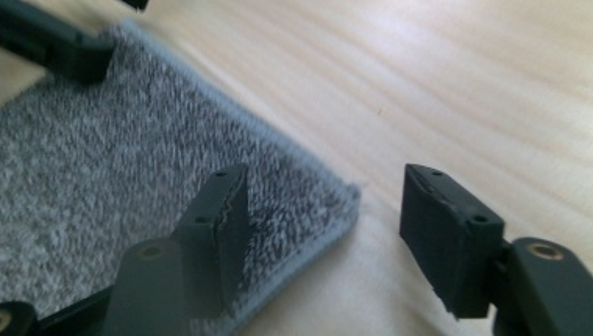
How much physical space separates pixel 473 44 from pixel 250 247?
13.9 cm

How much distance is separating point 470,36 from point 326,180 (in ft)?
0.380

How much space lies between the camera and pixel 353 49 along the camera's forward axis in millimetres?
162

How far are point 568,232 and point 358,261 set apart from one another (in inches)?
2.72

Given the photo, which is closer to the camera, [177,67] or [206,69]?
[177,67]

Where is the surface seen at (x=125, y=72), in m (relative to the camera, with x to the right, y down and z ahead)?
(-0.072, -0.040, 0.141)

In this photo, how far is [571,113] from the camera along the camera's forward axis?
13.3cm

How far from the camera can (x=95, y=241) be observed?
0.097 m

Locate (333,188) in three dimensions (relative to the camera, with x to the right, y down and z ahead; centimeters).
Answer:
(1.1, 0.6, 9.8)

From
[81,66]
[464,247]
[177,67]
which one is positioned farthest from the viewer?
[177,67]

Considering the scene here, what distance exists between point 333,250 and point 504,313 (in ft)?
0.162

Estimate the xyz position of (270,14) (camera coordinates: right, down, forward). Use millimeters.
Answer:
(-14, -82, 181)

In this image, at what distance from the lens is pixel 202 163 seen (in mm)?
108

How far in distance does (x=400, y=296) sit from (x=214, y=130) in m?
0.081

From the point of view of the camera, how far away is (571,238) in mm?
108

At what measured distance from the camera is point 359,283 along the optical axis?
0.107 m

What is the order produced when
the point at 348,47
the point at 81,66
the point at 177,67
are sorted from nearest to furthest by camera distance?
1. the point at 81,66
2. the point at 177,67
3. the point at 348,47

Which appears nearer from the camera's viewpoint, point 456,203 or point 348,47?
point 456,203

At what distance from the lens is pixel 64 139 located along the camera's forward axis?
121mm

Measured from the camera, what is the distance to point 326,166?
0.130 m

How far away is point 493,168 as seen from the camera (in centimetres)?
12.4

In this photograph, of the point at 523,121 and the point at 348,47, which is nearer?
the point at 523,121

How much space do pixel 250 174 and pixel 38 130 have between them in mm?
87
